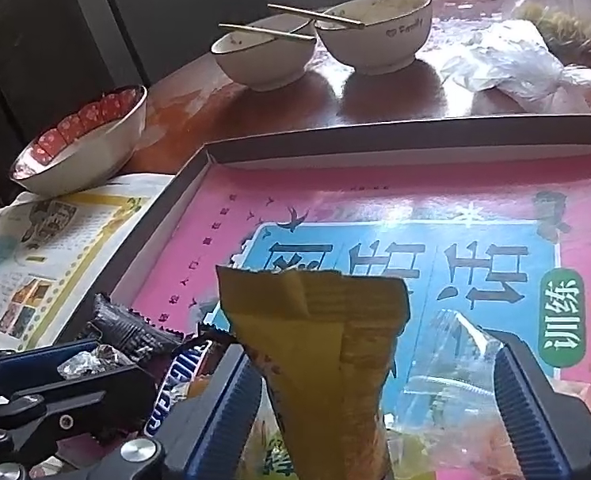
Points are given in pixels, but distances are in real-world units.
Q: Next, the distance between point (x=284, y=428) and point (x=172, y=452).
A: about 2.8 centimeters
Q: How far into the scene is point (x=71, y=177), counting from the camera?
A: about 43.0 centimeters
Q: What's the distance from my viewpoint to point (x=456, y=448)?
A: about 12.6 centimeters
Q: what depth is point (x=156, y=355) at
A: about 22.0 centimeters
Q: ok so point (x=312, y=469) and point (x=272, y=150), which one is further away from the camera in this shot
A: point (x=272, y=150)
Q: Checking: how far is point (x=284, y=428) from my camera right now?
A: about 10.1 centimeters
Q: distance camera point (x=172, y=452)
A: about 8.1 centimeters
